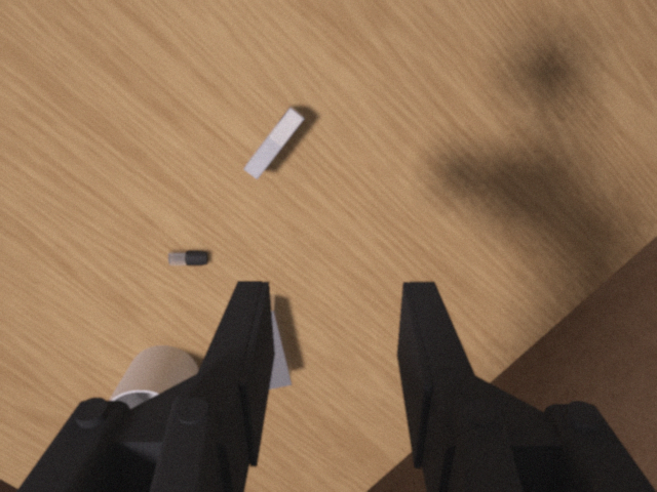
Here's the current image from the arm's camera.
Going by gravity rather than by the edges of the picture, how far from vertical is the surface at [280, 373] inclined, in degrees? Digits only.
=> 90
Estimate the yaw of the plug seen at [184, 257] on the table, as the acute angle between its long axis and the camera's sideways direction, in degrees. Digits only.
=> 1
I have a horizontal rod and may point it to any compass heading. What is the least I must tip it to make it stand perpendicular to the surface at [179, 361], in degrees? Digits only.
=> 1
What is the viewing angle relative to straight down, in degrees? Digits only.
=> 19
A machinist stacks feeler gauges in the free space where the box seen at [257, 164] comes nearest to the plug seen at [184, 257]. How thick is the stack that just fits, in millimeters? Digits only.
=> 88
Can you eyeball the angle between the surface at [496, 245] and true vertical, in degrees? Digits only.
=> 90
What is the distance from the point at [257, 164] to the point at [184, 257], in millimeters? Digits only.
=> 116
